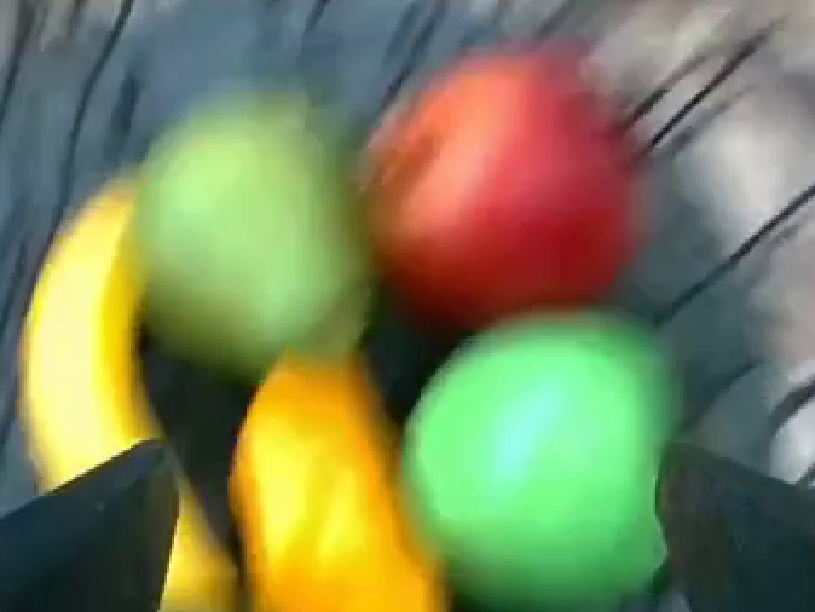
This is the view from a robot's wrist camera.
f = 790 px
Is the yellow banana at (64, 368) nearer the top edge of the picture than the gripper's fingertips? Yes.
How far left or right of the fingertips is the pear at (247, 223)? It's 3.8 cm left.
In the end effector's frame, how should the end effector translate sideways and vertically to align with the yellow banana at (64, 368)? Move 9.7 cm left and 3.4 cm down.
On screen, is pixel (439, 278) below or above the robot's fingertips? In the 2D image, pixel (439, 278) is above the robot's fingertips.
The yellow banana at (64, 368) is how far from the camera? Depth: 23.7 cm.
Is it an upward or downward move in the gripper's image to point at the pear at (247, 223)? Up, in the image.
